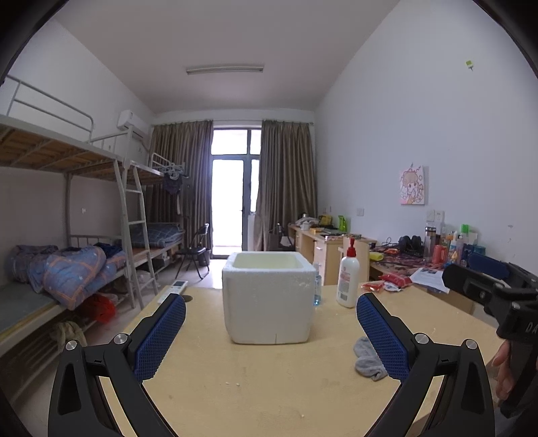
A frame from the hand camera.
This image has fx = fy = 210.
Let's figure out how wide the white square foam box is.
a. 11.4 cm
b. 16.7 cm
b
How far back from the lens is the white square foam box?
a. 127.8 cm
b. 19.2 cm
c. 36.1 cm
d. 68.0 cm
c
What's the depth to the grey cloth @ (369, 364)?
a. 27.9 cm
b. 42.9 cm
a
